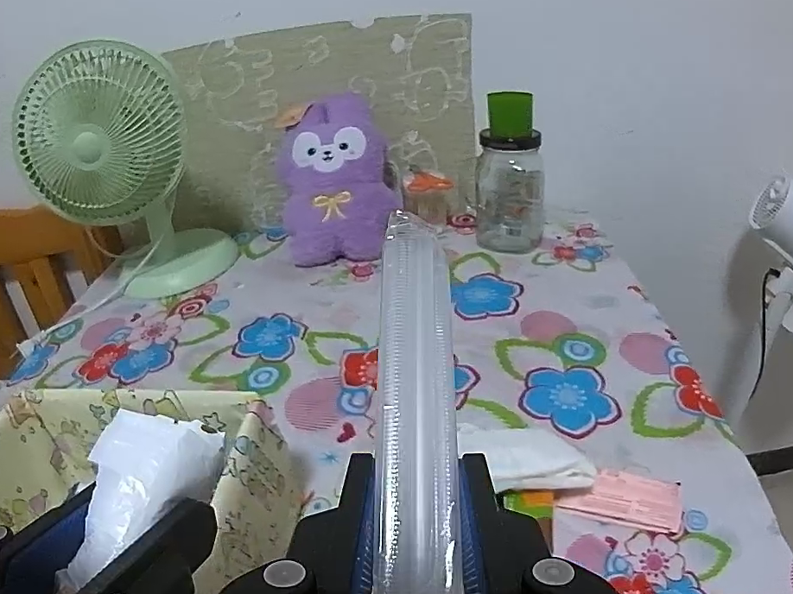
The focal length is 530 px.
Would a gripper starting at the left edge of the image have less or more risk of hitting the green desk fan than one at the right edge?
More.
Which should a helper touch first if told to work through the objects from left to right in this photo, the green desk fan or the purple plush toy?
The green desk fan.
